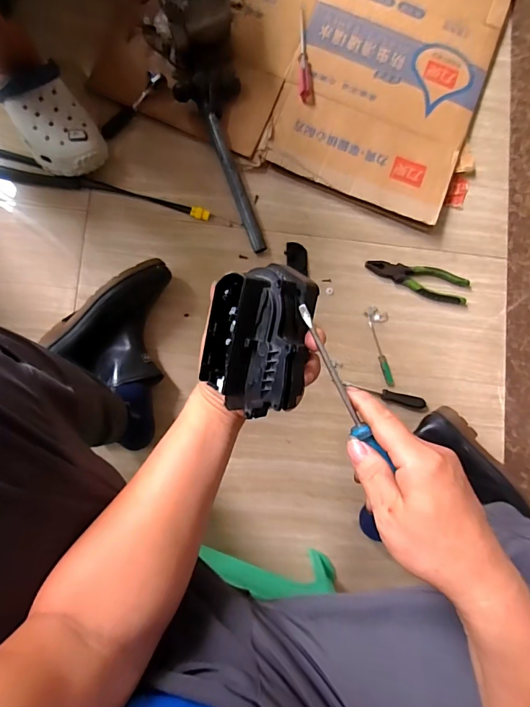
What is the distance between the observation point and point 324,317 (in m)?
0.77

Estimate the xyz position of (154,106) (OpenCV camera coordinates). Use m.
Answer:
(-0.205, -0.459, 0.751)

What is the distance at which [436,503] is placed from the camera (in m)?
0.26

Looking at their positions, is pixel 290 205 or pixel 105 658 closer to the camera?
pixel 105 658

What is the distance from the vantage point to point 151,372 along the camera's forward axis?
67.3 centimetres

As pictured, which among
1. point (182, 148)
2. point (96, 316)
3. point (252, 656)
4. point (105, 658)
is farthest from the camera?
point (182, 148)

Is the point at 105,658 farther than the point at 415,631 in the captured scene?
No

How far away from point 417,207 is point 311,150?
227 millimetres

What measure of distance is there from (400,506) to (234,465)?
49.2 cm

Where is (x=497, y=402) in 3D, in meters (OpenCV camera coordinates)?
(0.446, 0.093, 0.783)

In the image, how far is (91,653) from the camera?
269 mm

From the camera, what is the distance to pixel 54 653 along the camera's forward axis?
10.06 inches

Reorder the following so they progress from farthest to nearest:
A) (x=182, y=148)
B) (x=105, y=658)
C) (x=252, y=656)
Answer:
(x=182, y=148)
(x=252, y=656)
(x=105, y=658)

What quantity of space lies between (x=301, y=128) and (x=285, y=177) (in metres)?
0.10

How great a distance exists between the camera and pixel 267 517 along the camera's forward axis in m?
0.72

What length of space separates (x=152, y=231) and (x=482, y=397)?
700mm

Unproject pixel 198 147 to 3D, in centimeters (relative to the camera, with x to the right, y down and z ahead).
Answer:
(-12.3, -38.1, 74.9)

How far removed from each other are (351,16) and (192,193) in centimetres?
49.1

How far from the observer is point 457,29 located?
81.7 cm

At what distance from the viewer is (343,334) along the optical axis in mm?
766

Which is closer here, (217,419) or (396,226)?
(217,419)

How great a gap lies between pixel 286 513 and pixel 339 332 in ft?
1.12

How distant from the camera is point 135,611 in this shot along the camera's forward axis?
300 mm
